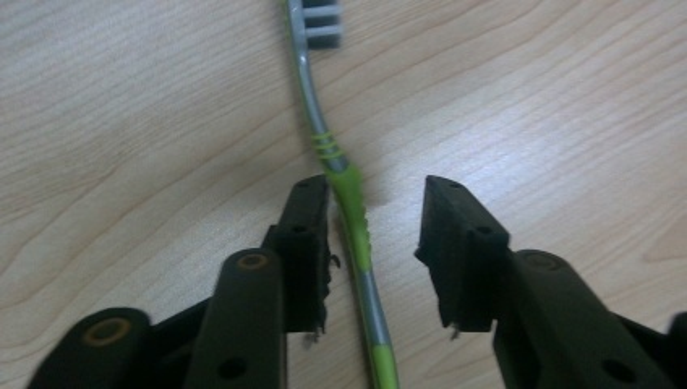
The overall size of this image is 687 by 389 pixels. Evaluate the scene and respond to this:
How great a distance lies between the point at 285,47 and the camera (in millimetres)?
119

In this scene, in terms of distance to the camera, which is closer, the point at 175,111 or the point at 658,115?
the point at 175,111

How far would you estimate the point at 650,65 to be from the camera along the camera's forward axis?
5.38 inches

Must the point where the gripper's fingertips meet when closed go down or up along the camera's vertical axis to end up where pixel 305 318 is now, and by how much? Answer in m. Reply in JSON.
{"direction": "down", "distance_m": 0.026}

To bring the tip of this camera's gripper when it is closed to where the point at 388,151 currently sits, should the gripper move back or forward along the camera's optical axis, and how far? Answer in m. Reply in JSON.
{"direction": "forward", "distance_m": 0.019}

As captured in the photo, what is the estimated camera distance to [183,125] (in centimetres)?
12.0

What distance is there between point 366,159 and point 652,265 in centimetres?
13.8

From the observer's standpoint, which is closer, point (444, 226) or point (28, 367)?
point (444, 226)

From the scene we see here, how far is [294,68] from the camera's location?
4.74 inches

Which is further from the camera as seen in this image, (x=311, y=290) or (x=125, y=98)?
(x=125, y=98)

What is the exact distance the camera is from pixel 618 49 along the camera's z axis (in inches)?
5.26

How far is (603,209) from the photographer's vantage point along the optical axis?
0.146m

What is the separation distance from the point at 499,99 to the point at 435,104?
0.083 feet

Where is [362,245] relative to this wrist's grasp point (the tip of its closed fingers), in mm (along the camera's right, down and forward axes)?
(-3, 16, 14)

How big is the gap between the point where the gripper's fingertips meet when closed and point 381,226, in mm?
27

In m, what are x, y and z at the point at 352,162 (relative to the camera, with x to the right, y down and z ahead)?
(0.003, -0.012, 0.130)

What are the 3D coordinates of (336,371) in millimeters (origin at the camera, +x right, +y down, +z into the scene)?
(-3, 74, 146)

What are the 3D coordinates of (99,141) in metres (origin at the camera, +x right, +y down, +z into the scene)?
(-0.082, -0.018, 0.117)

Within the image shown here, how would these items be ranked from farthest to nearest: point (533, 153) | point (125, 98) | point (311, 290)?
point (533, 153) → point (125, 98) → point (311, 290)

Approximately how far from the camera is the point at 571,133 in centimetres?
13.8

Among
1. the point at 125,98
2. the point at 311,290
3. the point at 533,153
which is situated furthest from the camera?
the point at 533,153

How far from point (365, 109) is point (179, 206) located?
75 mm

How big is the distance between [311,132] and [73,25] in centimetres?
8.2

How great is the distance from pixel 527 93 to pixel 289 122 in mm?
90

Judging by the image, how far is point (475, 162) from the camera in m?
0.135

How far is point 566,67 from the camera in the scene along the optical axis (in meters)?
0.132

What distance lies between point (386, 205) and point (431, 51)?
5.8 centimetres
